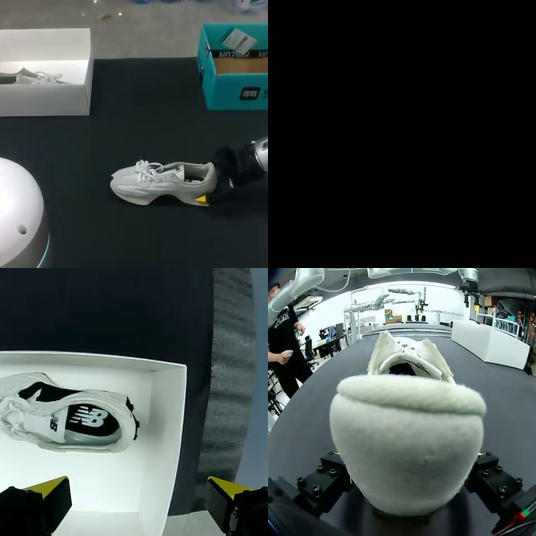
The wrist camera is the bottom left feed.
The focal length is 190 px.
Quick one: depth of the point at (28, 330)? Maybe 30 cm.
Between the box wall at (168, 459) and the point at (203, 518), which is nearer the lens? It looks like the box wall at (168, 459) is nearer.
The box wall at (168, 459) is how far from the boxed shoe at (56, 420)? roughly 15 cm
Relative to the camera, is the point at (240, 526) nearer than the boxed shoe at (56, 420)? yes
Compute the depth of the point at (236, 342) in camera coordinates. 36 cm.
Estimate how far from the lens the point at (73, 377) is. Somewhere near 32 cm.
